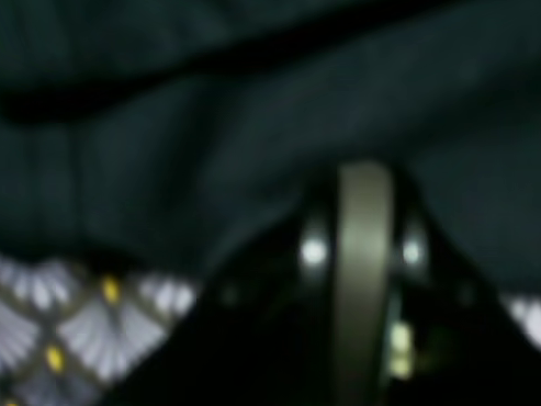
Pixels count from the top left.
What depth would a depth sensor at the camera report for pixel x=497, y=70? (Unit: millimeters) 102
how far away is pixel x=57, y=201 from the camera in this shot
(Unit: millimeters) 140
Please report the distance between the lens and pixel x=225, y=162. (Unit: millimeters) 126
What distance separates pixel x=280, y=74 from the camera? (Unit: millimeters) 118
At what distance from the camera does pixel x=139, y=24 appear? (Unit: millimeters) 120
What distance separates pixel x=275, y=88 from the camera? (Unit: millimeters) 119
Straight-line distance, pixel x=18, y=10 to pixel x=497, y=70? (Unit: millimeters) 94
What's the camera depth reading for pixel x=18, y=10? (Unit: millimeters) 129
